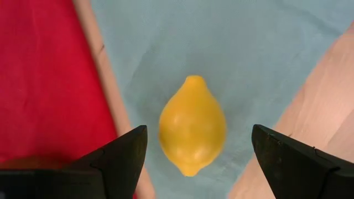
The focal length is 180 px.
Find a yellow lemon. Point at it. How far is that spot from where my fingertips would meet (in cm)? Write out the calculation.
Where the fingertips would meet: at (195, 132), depth ≈ 11.0 cm
Yellow lemon: at (192, 126), depth ≈ 10.2 cm
Ahead = object depth - fingertip depth = 10.2 - 11.0 = -0.8 cm
Right of the fingertips ≈ -0.2 cm
Down from the fingertips ≈ -0.5 cm
Total distance = sqrt(ahead^2 + right^2 + down^2) = sqrt((-0.8)^2 + (-0.2)^2 + (-0.5)^2) = 1.0 cm
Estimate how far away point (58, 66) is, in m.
0.133
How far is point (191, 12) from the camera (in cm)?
12.4
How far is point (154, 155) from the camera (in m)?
0.140
